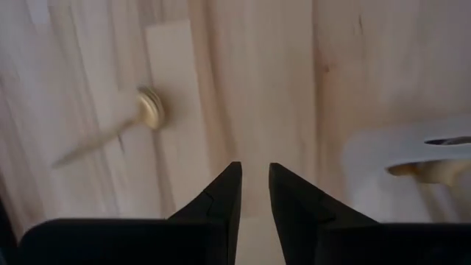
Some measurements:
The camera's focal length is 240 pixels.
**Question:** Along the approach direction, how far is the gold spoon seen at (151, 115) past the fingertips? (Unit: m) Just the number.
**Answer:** 0.112

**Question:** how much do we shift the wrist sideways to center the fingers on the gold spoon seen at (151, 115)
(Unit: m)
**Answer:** left: 0.088

